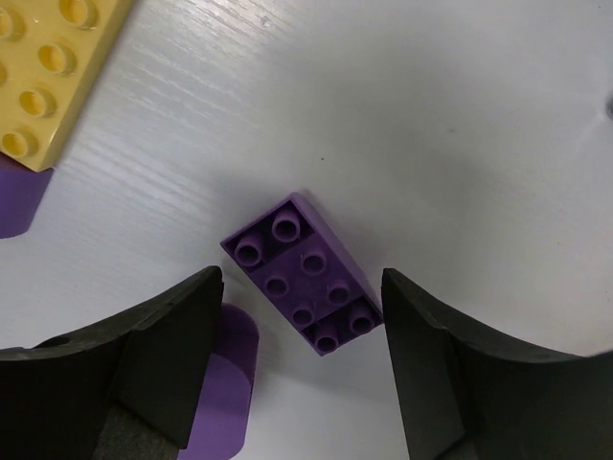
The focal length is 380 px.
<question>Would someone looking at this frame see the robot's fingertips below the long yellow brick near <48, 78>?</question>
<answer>yes</answer>
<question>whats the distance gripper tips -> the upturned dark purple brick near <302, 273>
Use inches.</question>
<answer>0.6</answer>
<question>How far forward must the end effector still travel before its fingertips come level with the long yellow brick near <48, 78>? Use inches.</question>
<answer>1.1</answer>
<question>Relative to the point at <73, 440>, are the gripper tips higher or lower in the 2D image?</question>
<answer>higher</answer>
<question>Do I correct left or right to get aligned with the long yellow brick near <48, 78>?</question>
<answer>left</answer>
